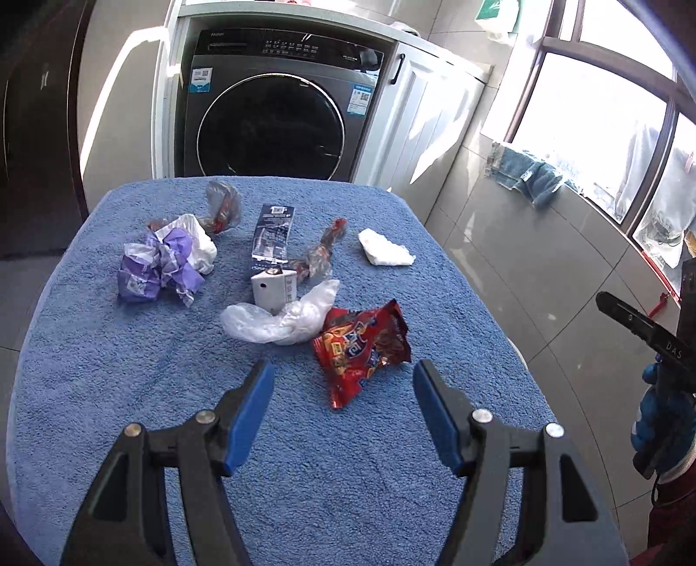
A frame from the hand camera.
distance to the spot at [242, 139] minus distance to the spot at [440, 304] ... 14.6 in
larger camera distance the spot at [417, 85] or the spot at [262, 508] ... the spot at [417, 85]
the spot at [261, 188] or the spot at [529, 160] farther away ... the spot at [529, 160]
